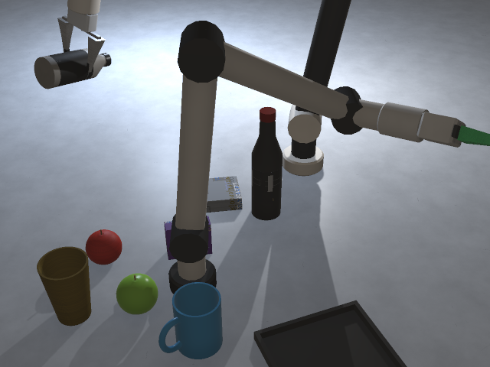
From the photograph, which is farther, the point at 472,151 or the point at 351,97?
the point at 472,151

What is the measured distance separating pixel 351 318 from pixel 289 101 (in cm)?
36.7

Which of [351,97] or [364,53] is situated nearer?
[351,97]

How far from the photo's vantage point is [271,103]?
162.3 cm

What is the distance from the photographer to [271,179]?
1139 mm

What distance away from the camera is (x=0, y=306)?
39.45 inches

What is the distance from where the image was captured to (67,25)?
49.59 inches

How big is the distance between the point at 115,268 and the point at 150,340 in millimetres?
187

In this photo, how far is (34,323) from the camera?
971 mm

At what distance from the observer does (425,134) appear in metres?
0.949

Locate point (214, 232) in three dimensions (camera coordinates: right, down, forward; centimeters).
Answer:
(-5.9, 9.6, 116.2)

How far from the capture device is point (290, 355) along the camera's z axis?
35.86 inches

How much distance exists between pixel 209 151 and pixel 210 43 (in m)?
0.174

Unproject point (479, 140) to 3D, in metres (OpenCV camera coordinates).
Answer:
(0.362, -0.067, 0.918)

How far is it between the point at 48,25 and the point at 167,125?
35.91 inches

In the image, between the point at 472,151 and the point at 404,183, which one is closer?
the point at 404,183

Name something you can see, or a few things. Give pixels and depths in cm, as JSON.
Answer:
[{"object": "mug", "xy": [195, 329], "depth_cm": 87.1}]

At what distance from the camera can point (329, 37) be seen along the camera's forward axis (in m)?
1.157
